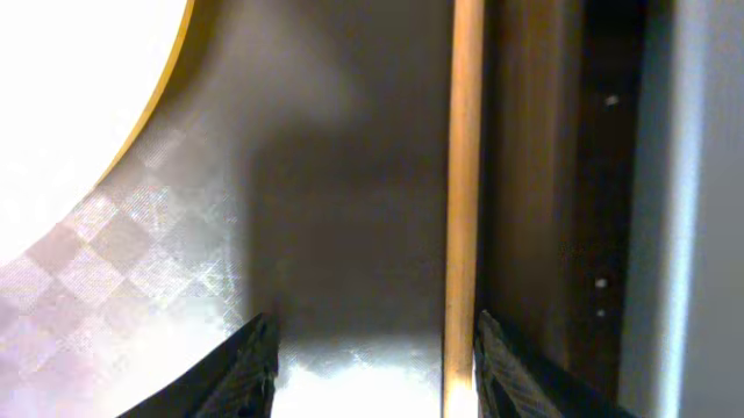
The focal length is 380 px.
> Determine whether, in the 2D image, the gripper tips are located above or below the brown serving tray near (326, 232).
In the 2D image, the gripper tips are below the brown serving tray near (326, 232).
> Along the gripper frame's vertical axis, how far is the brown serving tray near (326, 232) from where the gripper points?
Nudge it 2.5cm up.
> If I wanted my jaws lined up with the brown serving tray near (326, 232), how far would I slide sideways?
1.1cm to the left or so.
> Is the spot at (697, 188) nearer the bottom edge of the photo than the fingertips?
No.
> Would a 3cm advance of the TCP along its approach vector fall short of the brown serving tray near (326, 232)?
No.
